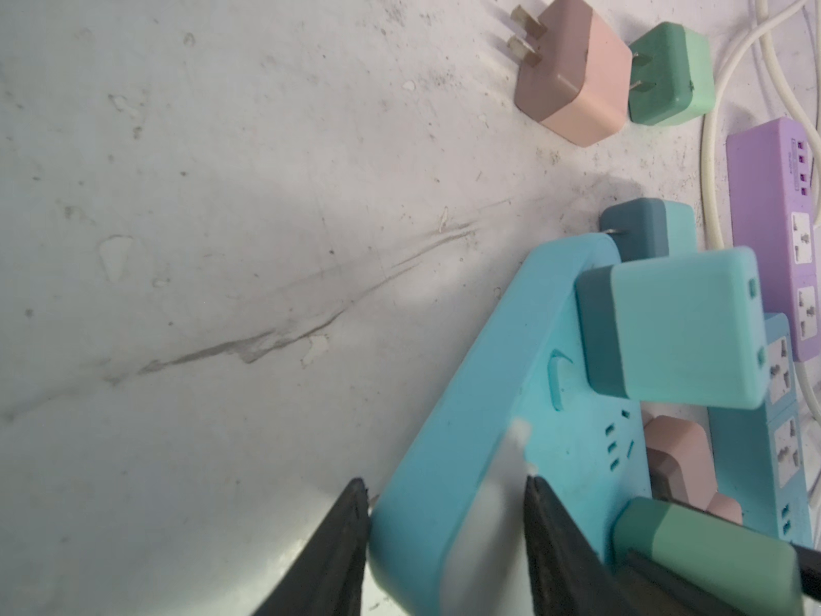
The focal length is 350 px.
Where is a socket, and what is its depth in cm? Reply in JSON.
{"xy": [769, 174], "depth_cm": 24.0}
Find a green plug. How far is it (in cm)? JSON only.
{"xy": [673, 93], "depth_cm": 18.1}
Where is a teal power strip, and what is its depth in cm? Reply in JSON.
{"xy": [756, 439], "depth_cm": 21.4}
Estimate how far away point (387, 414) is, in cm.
12.6
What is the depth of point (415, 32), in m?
0.14
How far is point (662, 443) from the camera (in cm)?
17.7
